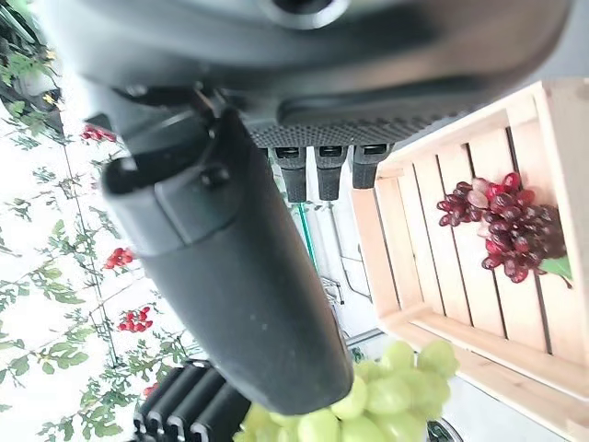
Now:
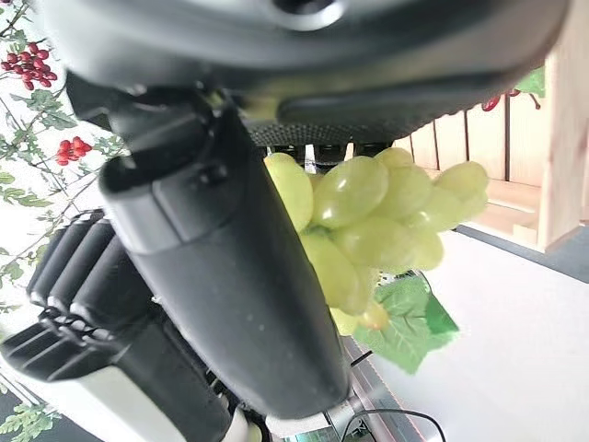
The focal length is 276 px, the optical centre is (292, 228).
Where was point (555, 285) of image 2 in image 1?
out of view
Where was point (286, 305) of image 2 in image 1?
on the gripper
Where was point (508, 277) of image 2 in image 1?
out of view
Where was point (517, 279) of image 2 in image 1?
out of view
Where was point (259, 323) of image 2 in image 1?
moved
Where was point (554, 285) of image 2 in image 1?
out of view
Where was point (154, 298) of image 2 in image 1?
out of view
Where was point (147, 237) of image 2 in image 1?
on the gripper
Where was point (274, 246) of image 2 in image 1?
on the gripper
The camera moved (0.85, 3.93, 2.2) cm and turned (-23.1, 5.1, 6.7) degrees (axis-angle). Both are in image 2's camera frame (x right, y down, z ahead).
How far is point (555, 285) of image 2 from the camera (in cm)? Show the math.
Match in image 1: out of view, so can't triangulate
Depth ≈ 44.4 cm
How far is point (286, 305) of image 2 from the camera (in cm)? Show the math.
Match in image 1: it moves with the camera, so can't triangulate
Depth ≈ 7.1 cm
